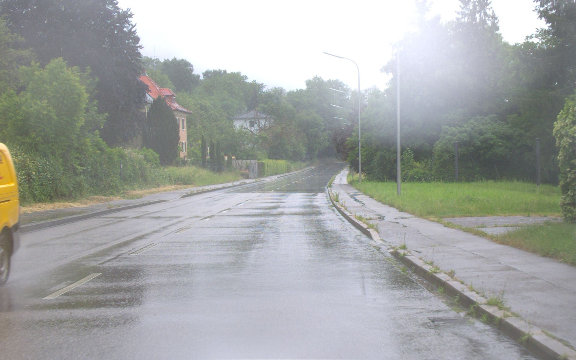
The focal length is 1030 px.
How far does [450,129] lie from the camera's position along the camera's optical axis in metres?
76.6

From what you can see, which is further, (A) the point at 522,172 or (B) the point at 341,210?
(A) the point at 522,172

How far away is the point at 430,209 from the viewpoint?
92.5 ft

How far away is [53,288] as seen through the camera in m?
13.0

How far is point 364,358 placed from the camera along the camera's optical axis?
27.7 feet

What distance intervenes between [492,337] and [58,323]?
4131mm

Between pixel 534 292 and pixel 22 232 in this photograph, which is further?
pixel 22 232

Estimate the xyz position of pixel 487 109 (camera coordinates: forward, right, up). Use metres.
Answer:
(74.42, 14.57, 4.78)

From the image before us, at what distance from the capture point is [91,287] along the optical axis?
13350mm

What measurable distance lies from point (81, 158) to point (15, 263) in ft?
101

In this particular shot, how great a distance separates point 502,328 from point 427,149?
64.6 meters

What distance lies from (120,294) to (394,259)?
6207 millimetres

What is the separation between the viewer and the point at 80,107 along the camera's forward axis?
134 ft

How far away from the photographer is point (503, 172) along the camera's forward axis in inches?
2527

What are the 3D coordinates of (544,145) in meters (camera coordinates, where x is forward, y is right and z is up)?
(61.64, 15.50, 1.83)

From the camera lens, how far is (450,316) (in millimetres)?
10468

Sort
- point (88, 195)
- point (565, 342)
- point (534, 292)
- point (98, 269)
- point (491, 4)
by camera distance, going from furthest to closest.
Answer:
point (491, 4), point (88, 195), point (98, 269), point (534, 292), point (565, 342)

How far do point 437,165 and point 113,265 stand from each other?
51565 mm

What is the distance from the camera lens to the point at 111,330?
9635 mm

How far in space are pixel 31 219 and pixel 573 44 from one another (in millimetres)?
50310

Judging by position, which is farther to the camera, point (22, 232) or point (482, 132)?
point (482, 132)

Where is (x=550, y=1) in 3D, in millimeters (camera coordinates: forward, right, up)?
(60905, 15644, 10305)

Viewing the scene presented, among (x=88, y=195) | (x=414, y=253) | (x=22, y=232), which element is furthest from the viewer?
(x=88, y=195)
